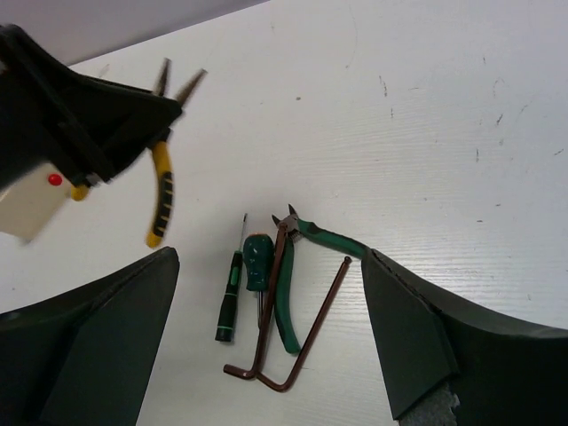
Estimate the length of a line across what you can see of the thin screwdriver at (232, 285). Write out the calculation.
True span ≈ 14.5 cm
Edge pixels: (223, 341), (244, 215)
Span in the image = √((244 − 223)² + (341 − 215)²) = 128 px
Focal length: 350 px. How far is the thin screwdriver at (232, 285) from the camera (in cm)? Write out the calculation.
Distance = focal length × true span / span in the image = 350 × 14.5 / 128 = 39.6 cm
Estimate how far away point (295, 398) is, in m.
0.32
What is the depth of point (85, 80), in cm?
20.8
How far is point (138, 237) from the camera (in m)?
0.48
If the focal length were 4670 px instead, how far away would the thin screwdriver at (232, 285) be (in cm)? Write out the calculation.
Distance = focal length × true span / span in the image = 4670 × 14.5 / 128 = 529.0 cm
